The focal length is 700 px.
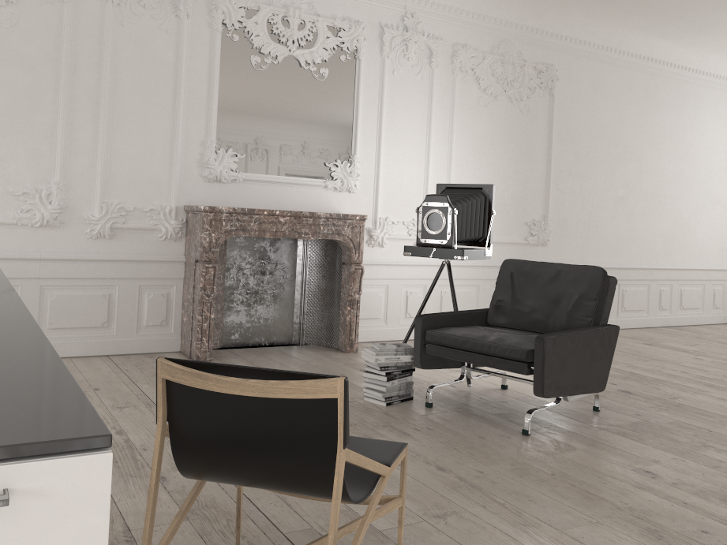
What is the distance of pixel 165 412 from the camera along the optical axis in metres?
1.99

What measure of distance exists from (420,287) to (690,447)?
11.7 ft

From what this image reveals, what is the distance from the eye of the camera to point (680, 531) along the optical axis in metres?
2.85

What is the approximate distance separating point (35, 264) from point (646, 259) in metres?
7.11

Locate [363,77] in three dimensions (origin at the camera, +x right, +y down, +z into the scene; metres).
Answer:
(0.00, -1.89, 6.64)

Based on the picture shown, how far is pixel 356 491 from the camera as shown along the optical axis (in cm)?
217

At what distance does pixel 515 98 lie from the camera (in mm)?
7607

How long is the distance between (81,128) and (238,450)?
4252 mm

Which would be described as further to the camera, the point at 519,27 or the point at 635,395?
the point at 519,27

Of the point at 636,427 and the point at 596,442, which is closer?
the point at 596,442

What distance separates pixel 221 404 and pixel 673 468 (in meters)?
2.66

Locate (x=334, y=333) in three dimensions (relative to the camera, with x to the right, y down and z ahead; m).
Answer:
(-0.27, 0.56, 6.49)

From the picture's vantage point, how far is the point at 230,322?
6.32 meters

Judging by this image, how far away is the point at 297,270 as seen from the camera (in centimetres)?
659

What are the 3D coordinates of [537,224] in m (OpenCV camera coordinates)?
(1.99, -0.55, 7.91)

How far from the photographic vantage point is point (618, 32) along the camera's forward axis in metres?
8.23

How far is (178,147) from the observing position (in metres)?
5.80

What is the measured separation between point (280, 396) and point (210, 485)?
1490 mm

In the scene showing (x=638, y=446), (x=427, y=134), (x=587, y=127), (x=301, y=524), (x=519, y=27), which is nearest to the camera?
(x=301, y=524)

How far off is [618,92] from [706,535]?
6.74m

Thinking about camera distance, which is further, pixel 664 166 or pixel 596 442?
pixel 664 166

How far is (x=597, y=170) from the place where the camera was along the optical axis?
836 centimetres

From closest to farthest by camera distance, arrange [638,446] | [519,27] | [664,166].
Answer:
[638,446] < [519,27] < [664,166]
